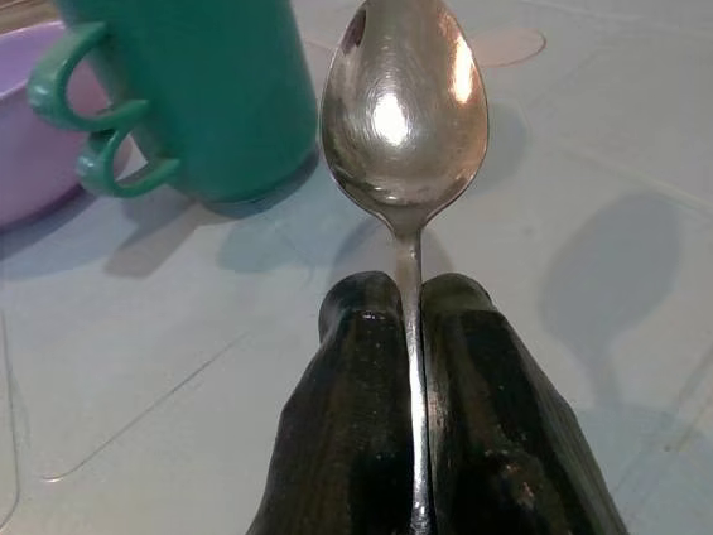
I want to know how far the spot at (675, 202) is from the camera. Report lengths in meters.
approximately 0.154 m
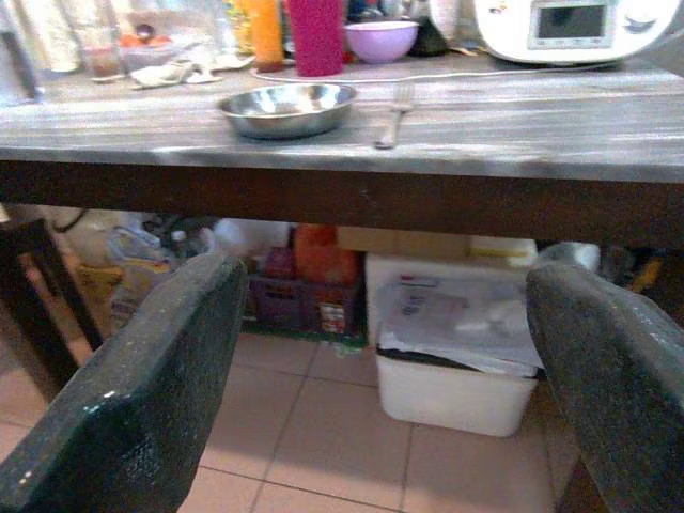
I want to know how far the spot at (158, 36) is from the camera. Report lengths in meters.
approximately 0.970 m
